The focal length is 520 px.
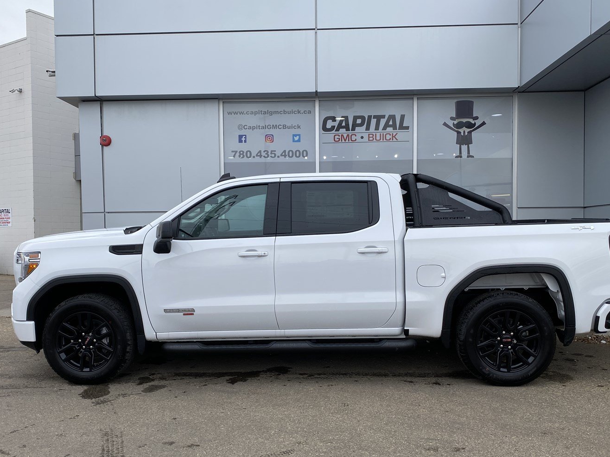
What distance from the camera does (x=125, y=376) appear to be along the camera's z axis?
5.32 m

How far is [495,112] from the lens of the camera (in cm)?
887

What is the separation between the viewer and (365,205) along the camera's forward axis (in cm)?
496

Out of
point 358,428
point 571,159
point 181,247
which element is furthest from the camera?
point 571,159

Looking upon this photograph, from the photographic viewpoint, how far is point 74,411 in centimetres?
435

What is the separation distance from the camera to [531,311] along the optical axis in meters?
4.69

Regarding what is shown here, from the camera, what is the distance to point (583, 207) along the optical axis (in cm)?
857

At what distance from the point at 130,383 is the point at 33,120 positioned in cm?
1428

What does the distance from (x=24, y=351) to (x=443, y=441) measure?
17.8 feet

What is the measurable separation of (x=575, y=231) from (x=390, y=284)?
5.53 feet

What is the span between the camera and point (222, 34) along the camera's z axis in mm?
8801

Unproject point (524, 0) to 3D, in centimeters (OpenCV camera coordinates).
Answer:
(341, -354, 831)

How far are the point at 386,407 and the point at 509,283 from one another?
167 cm

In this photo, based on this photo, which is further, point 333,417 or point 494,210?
point 494,210

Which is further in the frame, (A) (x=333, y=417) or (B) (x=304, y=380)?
(B) (x=304, y=380)

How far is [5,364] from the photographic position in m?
5.97

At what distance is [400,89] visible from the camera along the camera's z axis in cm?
871

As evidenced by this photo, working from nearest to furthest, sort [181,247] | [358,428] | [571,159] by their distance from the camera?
1. [358,428]
2. [181,247]
3. [571,159]

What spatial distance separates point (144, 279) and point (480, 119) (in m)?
6.43

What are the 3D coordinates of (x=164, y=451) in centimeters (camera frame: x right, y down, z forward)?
(-98, 155, 358)

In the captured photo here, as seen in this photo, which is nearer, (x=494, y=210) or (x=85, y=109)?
(x=494, y=210)

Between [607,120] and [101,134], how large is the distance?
808 cm

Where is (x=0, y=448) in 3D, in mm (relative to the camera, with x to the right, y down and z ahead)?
(-2180, 1575, 3667)
